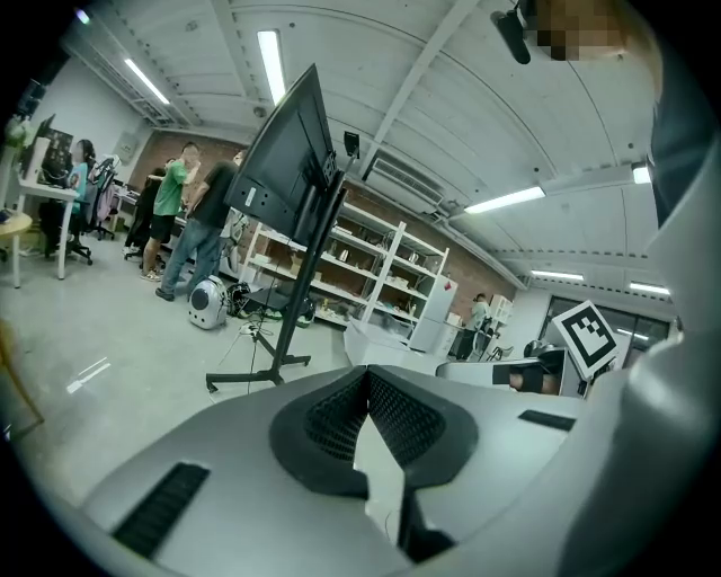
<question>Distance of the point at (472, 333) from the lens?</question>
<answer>3.3 m</answer>
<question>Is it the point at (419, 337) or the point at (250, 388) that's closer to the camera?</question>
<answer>the point at (250, 388)</answer>
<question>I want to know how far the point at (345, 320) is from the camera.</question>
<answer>2.8 m</answer>
